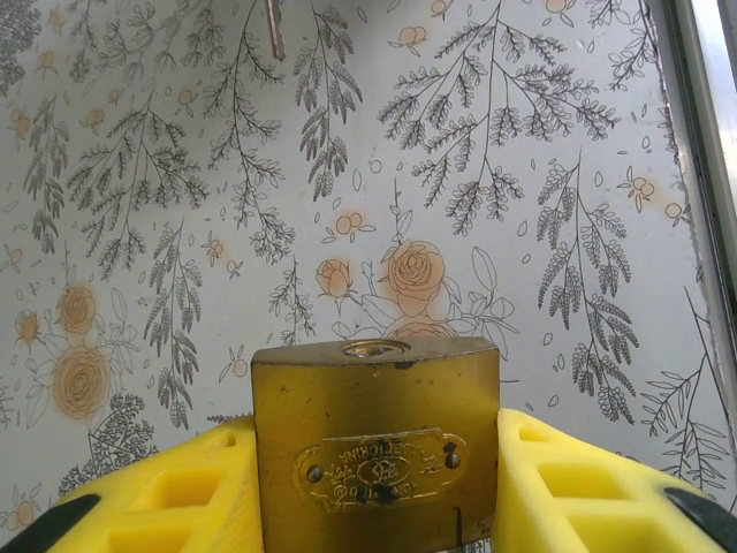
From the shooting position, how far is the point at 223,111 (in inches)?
9.85

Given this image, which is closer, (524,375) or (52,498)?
(524,375)

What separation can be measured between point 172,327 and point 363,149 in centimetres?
13.7

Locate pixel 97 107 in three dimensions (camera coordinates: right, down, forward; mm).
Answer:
(-173, -107, 280)

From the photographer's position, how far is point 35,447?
0.253m

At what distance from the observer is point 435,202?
20.7cm

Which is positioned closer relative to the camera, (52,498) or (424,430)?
(424,430)

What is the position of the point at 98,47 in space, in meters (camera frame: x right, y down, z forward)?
(-0.177, -0.149, 0.287)

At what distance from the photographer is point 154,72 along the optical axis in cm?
27.0

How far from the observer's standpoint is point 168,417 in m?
0.231

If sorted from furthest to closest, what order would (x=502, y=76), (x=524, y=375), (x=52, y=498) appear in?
(x=52, y=498) → (x=502, y=76) → (x=524, y=375)

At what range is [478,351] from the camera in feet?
0.269

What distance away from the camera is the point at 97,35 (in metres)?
0.290

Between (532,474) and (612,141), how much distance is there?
16.9cm

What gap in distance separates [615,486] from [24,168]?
36.1 cm

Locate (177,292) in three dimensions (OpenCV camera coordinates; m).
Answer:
(-0.105, 0.008, 0.241)

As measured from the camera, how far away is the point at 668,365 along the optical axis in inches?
6.71

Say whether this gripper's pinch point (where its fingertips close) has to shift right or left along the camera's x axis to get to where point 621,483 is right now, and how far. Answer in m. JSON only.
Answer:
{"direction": "right", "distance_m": 0.034}

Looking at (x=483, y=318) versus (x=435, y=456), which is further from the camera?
(x=483, y=318)

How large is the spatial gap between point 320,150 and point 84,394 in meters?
0.189

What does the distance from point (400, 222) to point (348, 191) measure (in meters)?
0.031

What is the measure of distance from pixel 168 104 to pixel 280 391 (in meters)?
0.243

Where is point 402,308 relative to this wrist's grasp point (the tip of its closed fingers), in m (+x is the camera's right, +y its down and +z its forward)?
(0.012, -0.020, 0.110)

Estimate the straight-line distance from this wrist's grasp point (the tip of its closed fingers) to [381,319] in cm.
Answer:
11.3

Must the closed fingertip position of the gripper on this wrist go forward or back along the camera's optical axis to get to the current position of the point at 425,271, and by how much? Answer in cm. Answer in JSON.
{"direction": "forward", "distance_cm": 11.0}

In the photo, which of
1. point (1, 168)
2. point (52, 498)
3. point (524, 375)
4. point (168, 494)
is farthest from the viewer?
point (1, 168)

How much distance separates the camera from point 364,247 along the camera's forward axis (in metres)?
0.213
